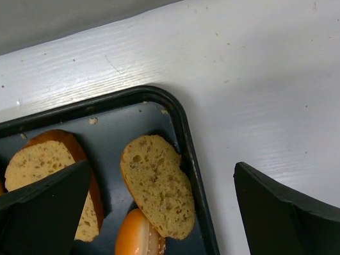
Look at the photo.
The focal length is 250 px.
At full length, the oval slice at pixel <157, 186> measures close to 4.1 in.
